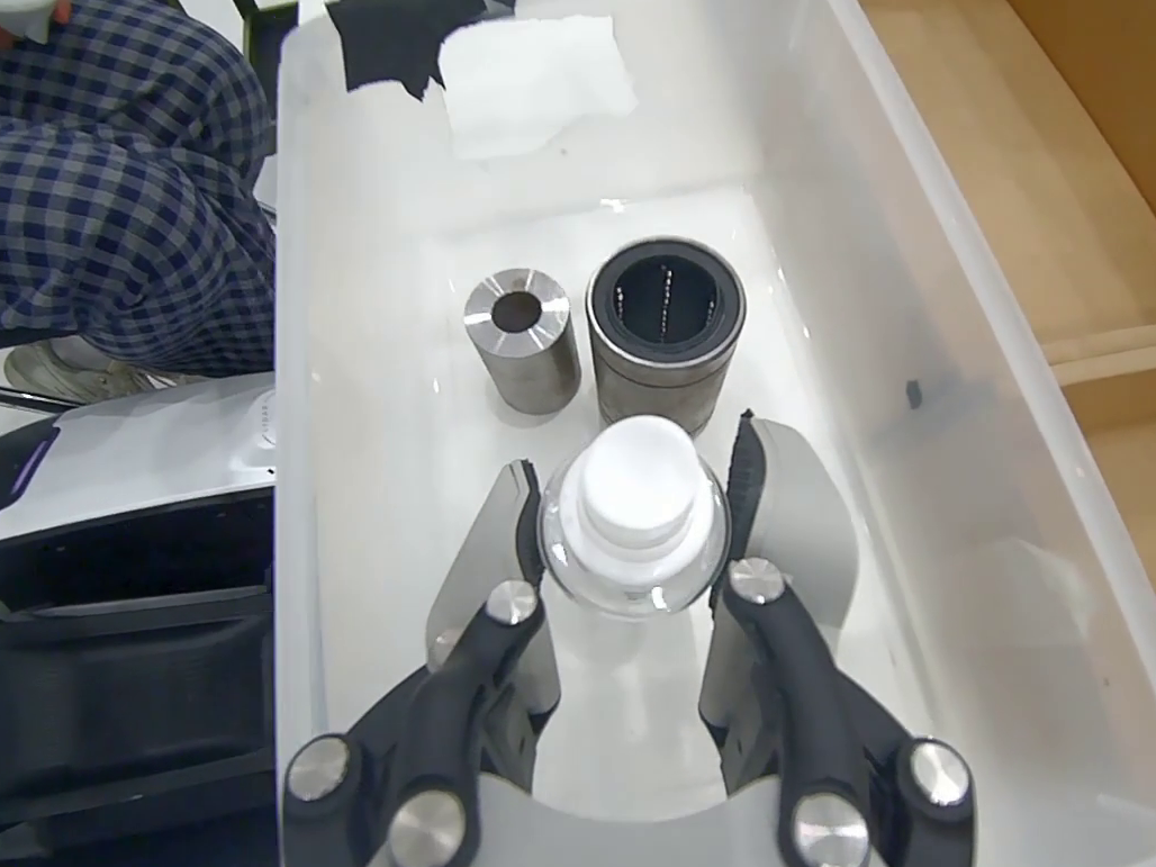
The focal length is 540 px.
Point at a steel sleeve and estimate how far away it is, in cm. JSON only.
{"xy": [518, 340], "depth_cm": 19.2}
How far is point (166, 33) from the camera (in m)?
0.422
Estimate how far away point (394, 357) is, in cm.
24.6
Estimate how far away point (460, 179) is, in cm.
24.1
